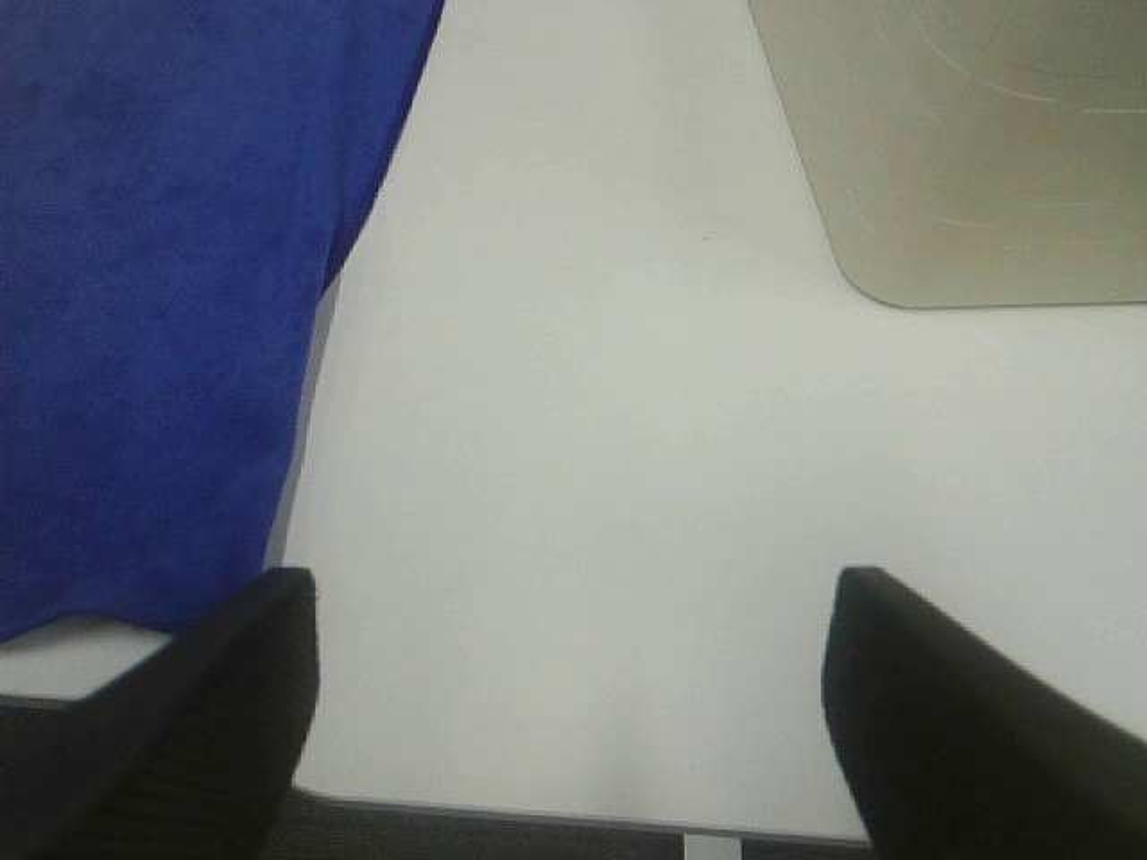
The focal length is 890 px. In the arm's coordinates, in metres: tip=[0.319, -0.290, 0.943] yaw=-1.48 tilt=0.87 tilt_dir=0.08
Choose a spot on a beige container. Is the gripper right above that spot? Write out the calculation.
Beige container: pixel (968, 146)
Going straight down, the gripper lands at: (547, 791)
Error right in the image ≈ 0.162 m
Error up in the image ≈ 0.225 m
Image right, in the arm's axes = (cos(yaw), sin(yaw)) = (cos(-1.48), sin(-1.48)) = (0.091, -0.996)
Image up, in the arm's axes = (-sin(yaw), cos(yaw)) = (0.996, 0.091)
Move = error right · image right + error up · image up = 0.162 · (0.091, -0.996) + 0.225 · (0.996, 0.091) = (0.239, -0.141) m
New position = tip + move = (0.319, -0.290) + (0.239, -0.141) = (0.558, -0.431) m
Distance to move = √(0.239² + (-0.141)²) = 0.277 m
Lined up (within 0.02 m)? 0.277 ≥ 0.02, so no
